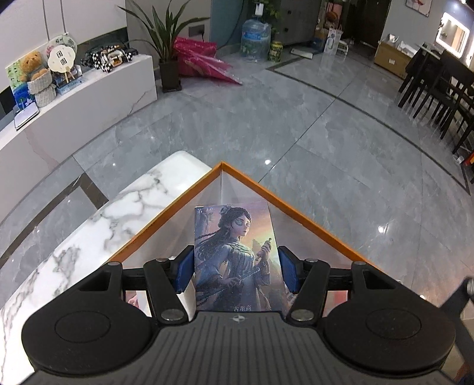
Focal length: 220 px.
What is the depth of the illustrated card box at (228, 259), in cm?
13.6
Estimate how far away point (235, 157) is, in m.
0.947
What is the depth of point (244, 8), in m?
1.493
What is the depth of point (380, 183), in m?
0.940
